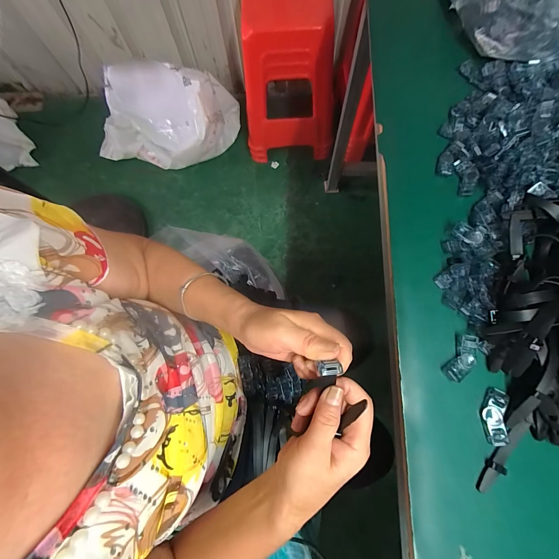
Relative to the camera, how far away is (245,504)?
10.22 inches

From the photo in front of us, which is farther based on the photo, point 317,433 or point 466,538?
point 466,538

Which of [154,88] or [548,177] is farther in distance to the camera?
[154,88]

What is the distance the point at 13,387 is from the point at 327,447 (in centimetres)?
21.3

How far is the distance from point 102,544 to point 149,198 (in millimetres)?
1413

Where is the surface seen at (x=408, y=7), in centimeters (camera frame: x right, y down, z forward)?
(31.3, -65.9, 66.0)

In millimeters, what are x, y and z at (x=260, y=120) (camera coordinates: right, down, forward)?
(-79, -662, 1133)

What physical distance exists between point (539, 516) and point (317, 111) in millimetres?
1199

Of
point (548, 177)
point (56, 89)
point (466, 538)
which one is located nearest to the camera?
point (466, 538)

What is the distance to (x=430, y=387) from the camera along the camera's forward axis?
323 mm

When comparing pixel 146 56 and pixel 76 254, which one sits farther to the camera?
pixel 146 56

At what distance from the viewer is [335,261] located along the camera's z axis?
1.188 m

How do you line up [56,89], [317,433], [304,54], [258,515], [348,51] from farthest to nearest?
1. [56,89]
2. [348,51]
3. [304,54]
4. [258,515]
5. [317,433]

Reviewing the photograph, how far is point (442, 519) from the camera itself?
28.7cm

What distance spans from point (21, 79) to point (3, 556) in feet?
7.430

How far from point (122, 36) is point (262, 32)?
908mm

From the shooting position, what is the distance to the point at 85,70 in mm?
1417

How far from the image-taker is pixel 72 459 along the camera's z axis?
0.584ft

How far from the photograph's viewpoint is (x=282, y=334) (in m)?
0.233

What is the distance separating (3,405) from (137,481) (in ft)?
0.382

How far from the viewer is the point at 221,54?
1305mm

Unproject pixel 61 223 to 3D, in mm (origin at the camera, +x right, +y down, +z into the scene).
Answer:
(-193, -49, 243)

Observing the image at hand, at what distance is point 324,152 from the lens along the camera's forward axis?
1.232 metres
